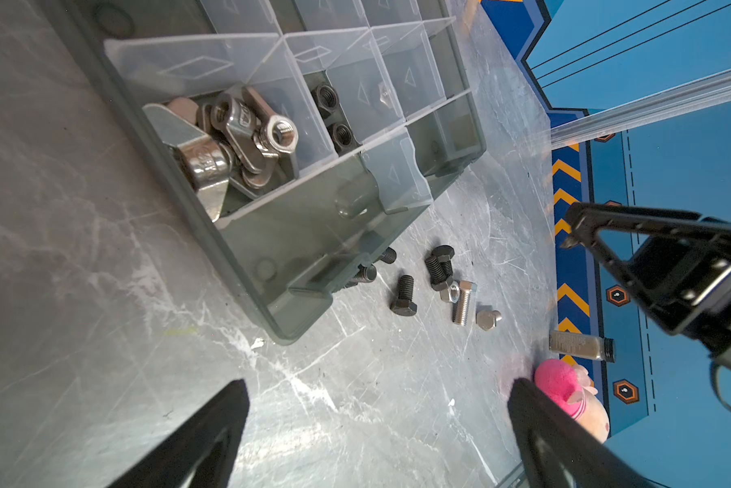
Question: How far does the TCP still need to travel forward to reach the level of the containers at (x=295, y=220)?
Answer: 12.1 centimetres

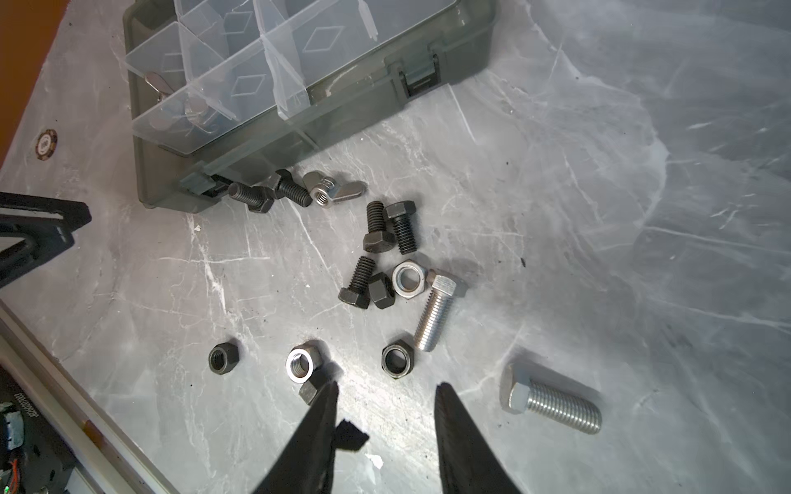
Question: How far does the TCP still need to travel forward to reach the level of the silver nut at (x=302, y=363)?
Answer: 9.2 centimetres

